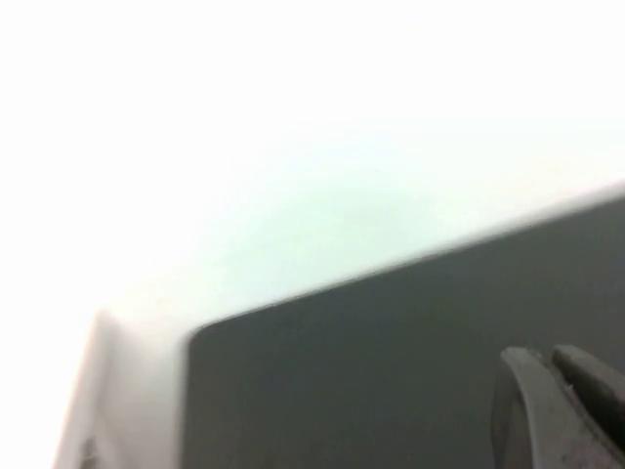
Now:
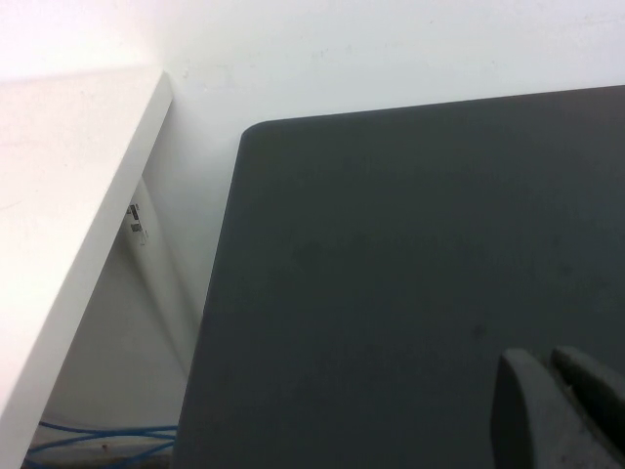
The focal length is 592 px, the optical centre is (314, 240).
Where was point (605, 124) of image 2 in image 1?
[492, 262]
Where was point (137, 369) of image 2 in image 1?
out of view
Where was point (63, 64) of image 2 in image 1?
out of view
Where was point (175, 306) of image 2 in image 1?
out of view
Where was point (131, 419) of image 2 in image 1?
out of view
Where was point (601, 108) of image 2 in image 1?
[484, 247]
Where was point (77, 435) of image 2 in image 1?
out of view
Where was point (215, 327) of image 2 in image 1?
out of view
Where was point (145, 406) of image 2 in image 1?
out of view
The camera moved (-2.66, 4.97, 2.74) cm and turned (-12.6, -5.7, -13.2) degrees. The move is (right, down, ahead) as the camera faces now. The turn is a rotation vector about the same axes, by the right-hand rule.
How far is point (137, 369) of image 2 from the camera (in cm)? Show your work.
Same point in image 1: out of view, so can't triangulate
Depth ≈ 87.0 cm
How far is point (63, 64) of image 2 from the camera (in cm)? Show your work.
Same point in image 1: out of view, so can't triangulate
Depth ≈ 61.7 cm
